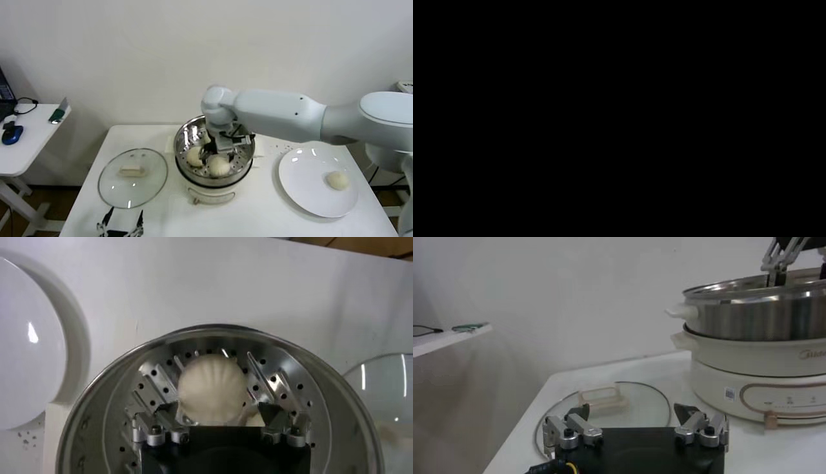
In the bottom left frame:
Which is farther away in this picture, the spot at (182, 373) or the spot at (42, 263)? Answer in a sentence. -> Looking at the spot at (182, 373) and the spot at (42, 263), the one further back is the spot at (42, 263).
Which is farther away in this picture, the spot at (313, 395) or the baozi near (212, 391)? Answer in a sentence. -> Looking at the spot at (313, 395) and the baozi near (212, 391), the one further back is the spot at (313, 395).
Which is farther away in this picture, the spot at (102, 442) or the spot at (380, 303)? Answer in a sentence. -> Looking at the spot at (102, 442) and the spot at (380, 303), the one further back is the spot at (380, 303).
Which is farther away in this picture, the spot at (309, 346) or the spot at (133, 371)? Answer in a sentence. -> Looking at the spot at (309, 346) and the spot at (133, 371), the one further back is the spot at (309, 346).
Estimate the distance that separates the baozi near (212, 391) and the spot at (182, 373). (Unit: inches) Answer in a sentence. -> The actual distance between the baozi near (212, 391) and the spot at (182, 373) is close to 1.7 inches.
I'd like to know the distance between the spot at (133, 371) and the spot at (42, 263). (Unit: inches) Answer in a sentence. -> Between the spot at (133, 371) and the spot at (42, 263), the distance is 11.7 inches.
